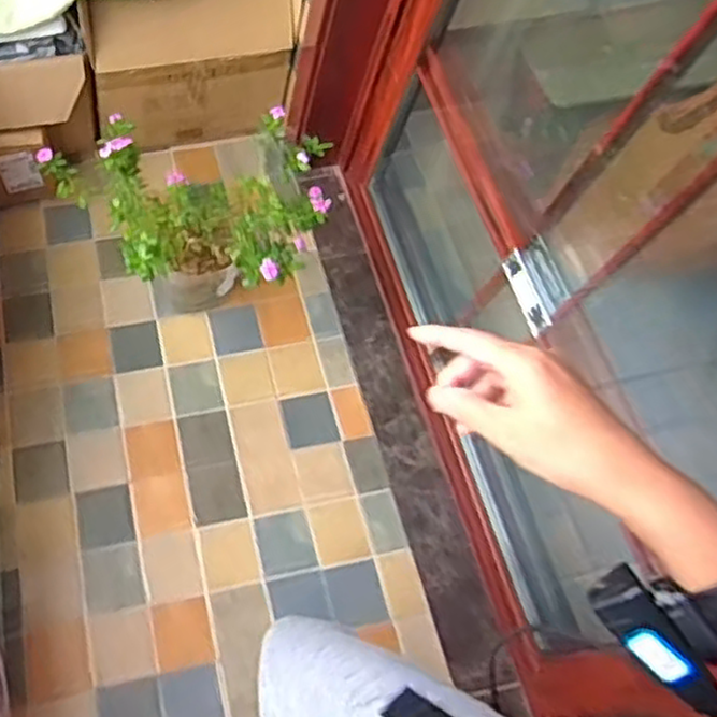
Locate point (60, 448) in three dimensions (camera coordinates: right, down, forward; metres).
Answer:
(-0.561, 0.168, 1.476)

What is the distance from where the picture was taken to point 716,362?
200.6 cm

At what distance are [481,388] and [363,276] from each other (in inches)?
48.21

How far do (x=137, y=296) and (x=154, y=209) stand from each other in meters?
0.313

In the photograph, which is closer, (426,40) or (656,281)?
(426,40)

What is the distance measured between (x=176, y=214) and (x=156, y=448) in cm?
46.0

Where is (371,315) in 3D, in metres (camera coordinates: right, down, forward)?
(0.019, -0.100, 1.740)

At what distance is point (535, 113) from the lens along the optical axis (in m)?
1.586

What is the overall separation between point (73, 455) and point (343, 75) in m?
0.887

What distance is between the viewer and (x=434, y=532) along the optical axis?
159.3cm

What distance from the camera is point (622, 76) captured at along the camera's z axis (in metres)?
1.786

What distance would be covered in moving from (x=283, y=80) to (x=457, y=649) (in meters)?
1.117

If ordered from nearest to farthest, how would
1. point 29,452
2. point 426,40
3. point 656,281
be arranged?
point 426,40 → point 29,452 → point 656,281

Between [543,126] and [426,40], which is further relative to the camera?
[543,126]

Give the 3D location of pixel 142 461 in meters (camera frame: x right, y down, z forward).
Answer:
(-0.405, 0.186, 1.492)

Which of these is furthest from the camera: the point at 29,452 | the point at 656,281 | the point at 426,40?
the point at 656,281

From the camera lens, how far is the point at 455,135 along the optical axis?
1275 millimetres

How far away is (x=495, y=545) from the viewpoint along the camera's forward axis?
5.076ft

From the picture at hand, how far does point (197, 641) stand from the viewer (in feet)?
4.670

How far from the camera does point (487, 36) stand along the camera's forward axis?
1.549 meters

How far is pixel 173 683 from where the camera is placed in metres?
1.391

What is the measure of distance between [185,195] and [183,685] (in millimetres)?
799

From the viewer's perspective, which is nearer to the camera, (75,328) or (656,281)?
(75,328)
